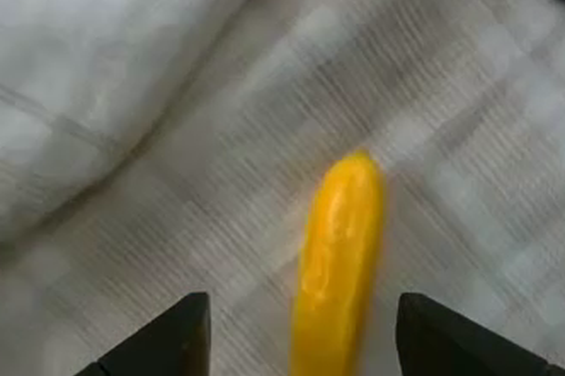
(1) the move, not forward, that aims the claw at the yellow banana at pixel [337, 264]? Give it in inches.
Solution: Right by 0.2 in, then up by 0.5 in
